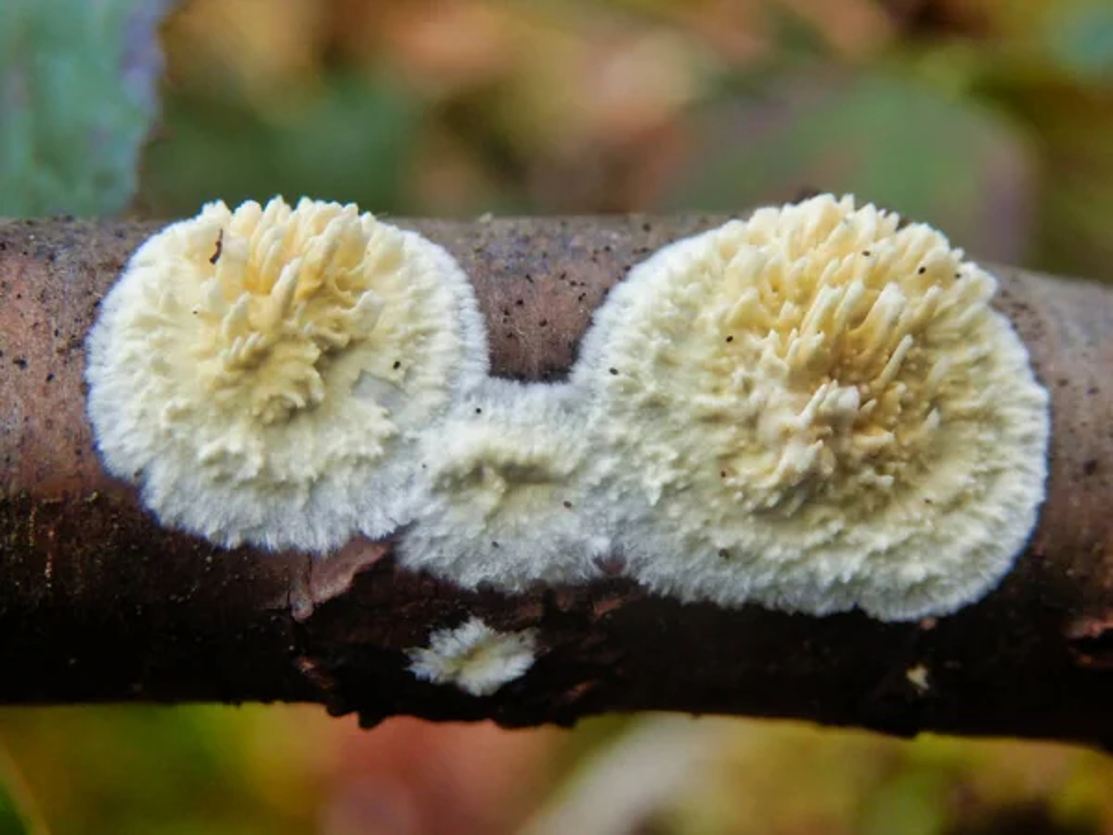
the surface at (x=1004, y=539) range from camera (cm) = 6.8
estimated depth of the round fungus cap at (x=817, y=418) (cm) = 6.5
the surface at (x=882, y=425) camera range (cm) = 6.6
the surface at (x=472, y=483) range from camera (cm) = 6.5
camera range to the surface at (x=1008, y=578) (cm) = 6.9
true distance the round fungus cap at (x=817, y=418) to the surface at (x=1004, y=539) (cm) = 1.1
